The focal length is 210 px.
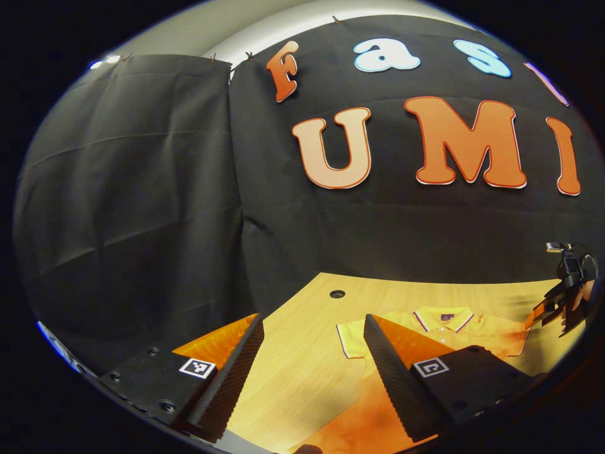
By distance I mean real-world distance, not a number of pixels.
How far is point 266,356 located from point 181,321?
0.465m

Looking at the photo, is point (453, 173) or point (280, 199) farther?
point (280, 199)

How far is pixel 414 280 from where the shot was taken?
639 millimetres

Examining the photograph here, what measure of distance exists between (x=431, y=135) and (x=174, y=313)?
111.8cm

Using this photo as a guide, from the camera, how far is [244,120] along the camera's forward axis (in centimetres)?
78.9

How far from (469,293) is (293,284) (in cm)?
73.6

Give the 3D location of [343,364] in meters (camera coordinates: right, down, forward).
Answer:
(0.086, 0.341, 0.336)

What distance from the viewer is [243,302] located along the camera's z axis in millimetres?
833

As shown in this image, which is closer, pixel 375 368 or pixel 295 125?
pixel 375 368

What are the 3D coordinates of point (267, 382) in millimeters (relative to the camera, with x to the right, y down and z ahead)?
(-80, 369, 298)

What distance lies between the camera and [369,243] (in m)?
0.703

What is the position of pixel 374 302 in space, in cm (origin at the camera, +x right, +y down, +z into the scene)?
(22.4, 27.3, 56.7)

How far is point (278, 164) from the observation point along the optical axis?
2.642ft

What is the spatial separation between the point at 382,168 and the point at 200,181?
67.5 centimetres

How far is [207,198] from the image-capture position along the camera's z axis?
2.413ft

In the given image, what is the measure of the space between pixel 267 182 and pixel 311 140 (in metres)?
0.269

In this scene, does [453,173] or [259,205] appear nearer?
[453,173]

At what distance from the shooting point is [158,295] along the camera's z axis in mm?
566

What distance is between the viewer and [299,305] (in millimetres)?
614

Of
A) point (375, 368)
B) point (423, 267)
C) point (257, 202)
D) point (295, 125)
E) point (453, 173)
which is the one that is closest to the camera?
point (375, 368)

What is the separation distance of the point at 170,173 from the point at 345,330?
826 mm

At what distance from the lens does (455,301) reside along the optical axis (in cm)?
45.3

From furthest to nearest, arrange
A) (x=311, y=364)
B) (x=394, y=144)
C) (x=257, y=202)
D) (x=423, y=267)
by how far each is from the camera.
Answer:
(x=257, y=202) → (x=423, y=267) → (x=394, y=144) → (x=311, y=364)
